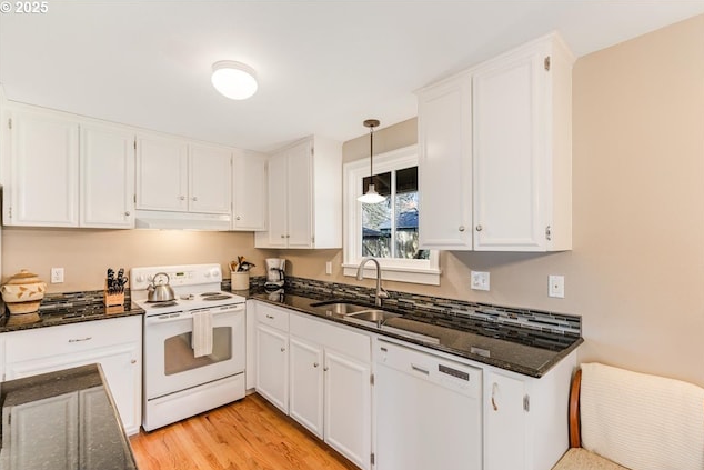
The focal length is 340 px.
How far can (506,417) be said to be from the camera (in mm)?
1390

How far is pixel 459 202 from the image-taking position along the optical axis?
6.08 ft

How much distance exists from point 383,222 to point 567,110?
4.99 ft

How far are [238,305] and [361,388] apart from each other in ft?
4.60

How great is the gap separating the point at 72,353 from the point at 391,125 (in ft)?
8.90

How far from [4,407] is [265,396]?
2117 millimetres

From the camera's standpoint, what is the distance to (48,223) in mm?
2322

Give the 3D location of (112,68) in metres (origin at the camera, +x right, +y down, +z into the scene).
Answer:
(-1.25, -0.87, 1.77)

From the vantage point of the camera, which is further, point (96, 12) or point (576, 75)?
point (576, 75)

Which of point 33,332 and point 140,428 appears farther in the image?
point 140,428

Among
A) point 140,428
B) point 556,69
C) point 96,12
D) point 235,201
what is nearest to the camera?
point 96,12

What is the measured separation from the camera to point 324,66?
1772 millimetres

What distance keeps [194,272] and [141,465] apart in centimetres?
152

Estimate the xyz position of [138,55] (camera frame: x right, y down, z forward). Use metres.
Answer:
(-1.04, -0.88, 1.65)

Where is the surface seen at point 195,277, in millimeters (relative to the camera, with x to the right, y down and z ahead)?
(-1474, 397, 3197)

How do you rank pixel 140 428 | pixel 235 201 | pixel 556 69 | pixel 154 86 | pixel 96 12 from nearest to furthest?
pixel 96 12
pixel 556 69
pixel 154 86
pixel 140 428
pixel 235 201

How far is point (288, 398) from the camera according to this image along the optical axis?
102 inches

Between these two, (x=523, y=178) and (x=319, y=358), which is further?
(x=319, y=358)

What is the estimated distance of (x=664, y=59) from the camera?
150cm

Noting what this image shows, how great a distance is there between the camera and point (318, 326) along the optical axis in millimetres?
2313

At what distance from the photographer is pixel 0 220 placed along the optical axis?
2257 millimetres

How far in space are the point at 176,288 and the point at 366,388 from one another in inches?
81.5

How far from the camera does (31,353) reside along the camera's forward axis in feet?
6.75
